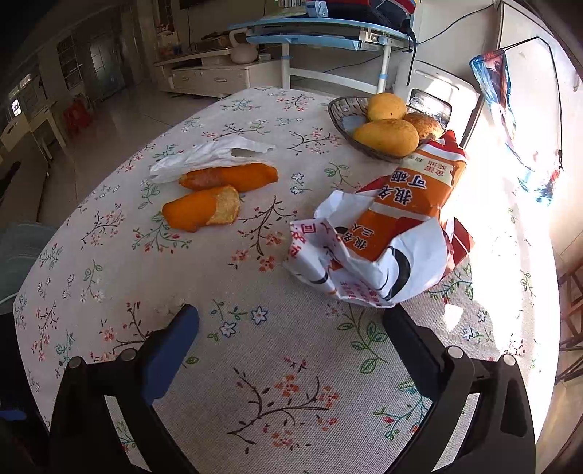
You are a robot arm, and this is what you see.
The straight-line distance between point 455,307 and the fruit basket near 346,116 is two hundred fourteen millimetres.
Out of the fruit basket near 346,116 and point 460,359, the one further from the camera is the fruit basket near 346,116.
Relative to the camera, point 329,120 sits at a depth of two hundred twenty-one millimetres.
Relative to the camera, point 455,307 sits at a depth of one hundred five millimetres.
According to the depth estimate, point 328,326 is one hundred six millimetres from the camera.
